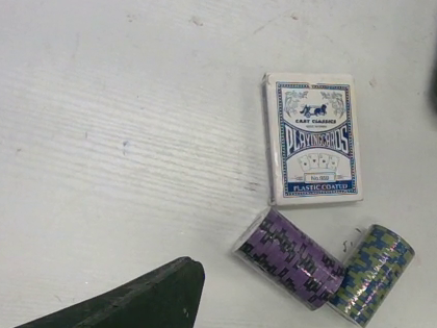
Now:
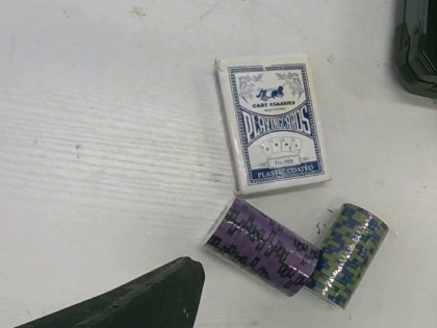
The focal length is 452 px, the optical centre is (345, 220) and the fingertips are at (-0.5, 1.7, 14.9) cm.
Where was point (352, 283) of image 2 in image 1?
[374, 304]
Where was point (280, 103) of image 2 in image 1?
[322, 121]
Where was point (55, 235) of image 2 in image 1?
[93, 227]
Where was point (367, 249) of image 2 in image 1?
[392, 271]
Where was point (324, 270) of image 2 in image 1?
[348, 288]
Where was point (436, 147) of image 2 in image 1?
out of view
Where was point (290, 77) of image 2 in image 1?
[334, 97]
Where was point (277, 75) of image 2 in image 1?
[321, 94]
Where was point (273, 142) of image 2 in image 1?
[312, 158]
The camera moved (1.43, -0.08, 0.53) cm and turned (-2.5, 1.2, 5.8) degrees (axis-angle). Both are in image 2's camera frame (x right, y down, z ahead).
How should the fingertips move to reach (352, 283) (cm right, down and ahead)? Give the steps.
Same point in image 1: (374, 304)
Lens distortion: small
Corrected for the turn = (374, 304) rotated by (2.5, -1.2, -5.8) degrees = (372, 281)
Shift in x = 372 - 352 = 20 px
Pixels from centre = 372 - 345 = 27 px
Depth = (focal length × move right - pixels from centre × move ahead) / shift = (452 × 1.43 - 27 × 0.53) / 20 = (646.36 - 14.31) / 20 = 632.05 / 20 = 31.6 cm
Right of the camera = (x - centre x) × depth / focal length = (352 - 345) × 31.6 / 452 = 0.5 cm
Down from the camera = (y - centre y) × depth / focal length = (283 - 220) × 31.6 / 452 = 4.4 cm
From the fingertips = (right, down, depth) - fingertips = (0.5, 4.4, 31.6) - (-0.5, 1.7, 14.9) = (1.0, 2.7, 16.7) cm
Would closing now pinch that exact spot? no
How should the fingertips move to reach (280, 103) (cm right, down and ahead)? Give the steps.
Same point in image 1: (322, 121)
Lens distortion: small
Corrected for the turn = (322, 121) rotated by (2.5, -1.2, -5.8) degrees = (301, 103)
Shift in x = 301 - 280 = 21 px
Pixels from centre = 301 - 345 = -44 px
Depth = (focal length × move right - pixels from centre × move ahead) / shift = (452 × 1.43 - (-44) × 0.53) / 21 = (646.36 - (-23.32)) / 21 = 669.68 / 21 = 31.9 cm
Right of the camera = (x - centre x) × depth / focal length = (280 - 345) × 31.9 / 452 = -4.6 cm
Down from the camera = (y - centre y) × depth / focal length = (103 - 220) × 31.9 / 452 = -8.3 cm
From the fingertips = (right, down, depth) - fingertips = (-4.6, -8.3, 31.9) - (-0.5, 1.7, 14.9) = (-4.1, -10.0, 17.0) cm
Would closing now pinch that exact spot? no
